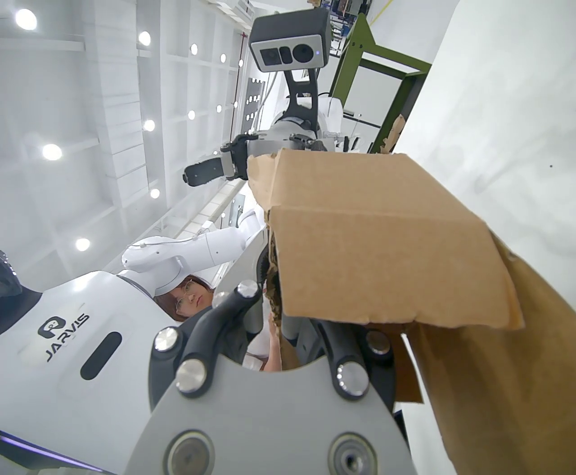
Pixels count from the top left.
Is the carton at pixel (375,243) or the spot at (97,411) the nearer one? the carton at pixel (375,243)
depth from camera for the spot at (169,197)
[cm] 495.9 cm
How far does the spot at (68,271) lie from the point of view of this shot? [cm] 323.6 cm
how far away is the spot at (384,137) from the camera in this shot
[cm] 100.9 cm
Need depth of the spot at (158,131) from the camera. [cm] 420.7 cm
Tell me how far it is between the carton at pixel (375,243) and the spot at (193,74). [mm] 5905 mm
